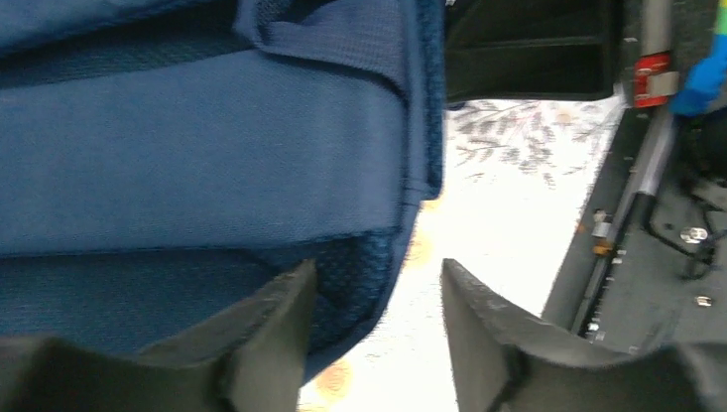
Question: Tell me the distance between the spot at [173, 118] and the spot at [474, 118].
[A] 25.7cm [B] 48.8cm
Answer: [A]

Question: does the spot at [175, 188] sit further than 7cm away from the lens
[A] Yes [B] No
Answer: [A]

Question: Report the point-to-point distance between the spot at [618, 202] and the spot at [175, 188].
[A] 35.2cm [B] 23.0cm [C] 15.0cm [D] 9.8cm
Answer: [A]

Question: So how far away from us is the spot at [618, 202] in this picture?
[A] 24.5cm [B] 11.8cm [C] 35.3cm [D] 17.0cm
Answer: [C]

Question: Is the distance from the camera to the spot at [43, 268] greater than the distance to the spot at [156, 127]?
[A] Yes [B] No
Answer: [A]

